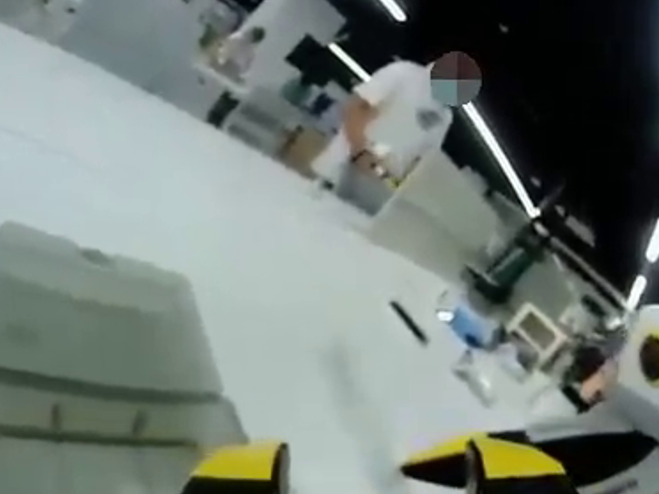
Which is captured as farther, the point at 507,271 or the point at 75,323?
the point at 507,271

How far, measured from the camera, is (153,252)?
1.231 feet

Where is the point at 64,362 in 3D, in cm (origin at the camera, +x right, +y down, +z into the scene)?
(-15.5, 6.0, 16.9)

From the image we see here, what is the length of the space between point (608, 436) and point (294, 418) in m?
0.25

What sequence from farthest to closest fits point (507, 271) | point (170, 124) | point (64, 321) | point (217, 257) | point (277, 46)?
point (277, 46) → point (507, 271) → point (170, 124) → point (217, 257) → point (64, 321)

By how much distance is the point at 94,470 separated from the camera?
0.15m

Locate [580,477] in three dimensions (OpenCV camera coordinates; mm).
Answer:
(125, 116, 133)

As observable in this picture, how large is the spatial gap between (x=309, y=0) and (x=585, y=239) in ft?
16.53

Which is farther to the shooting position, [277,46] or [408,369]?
[277,46]

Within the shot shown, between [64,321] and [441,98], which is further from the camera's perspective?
[441,98]

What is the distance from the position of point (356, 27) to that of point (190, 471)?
5367 millimetres

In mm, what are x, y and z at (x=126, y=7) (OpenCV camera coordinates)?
(-628, -725, 841)

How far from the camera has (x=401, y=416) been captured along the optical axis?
41.6 centimetres

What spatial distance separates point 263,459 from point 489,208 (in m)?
1.55

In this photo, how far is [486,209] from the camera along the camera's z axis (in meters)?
1.47

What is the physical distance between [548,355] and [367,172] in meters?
1.01

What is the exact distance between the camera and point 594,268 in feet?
14.67

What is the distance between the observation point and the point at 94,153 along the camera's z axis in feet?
1.48

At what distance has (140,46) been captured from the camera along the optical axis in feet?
3.17

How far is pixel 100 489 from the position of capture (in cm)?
14.5

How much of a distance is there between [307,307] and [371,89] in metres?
1.26

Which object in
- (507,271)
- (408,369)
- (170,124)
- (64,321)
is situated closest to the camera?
(64,321)

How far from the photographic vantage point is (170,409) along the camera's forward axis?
0.642ft
